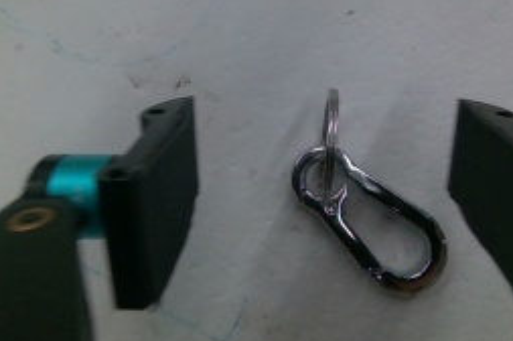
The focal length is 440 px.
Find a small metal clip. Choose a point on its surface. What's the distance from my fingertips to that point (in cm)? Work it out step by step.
Where the fingertips would meet: at (319, 136), depth ≈ 11.4 cm
Small metal clip: at (325, 203), depth ≈ 12.5 cm
Ahead = object depth - fingertip depth = 12.5 - 11.4 = 1.1 cm
Right of the fingertips ≈ 0.3 cm
Down from the fingertips ≈ 2.0 cm
Total distance = √(ahead² + right² + down²) = √(1.1² + 0.3² + 2.0²) = 2.3 cm
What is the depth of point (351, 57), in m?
0.134
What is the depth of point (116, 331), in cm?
11.7
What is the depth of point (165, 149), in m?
0.082
